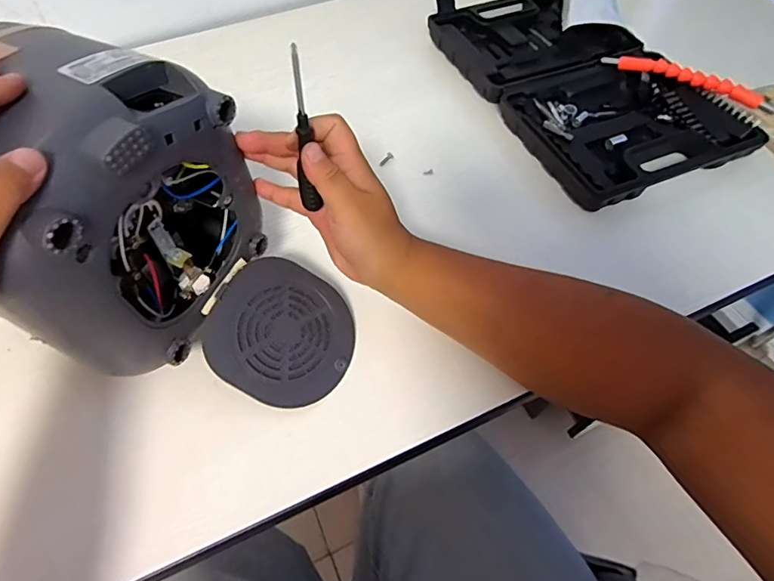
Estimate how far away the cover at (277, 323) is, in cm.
36.9
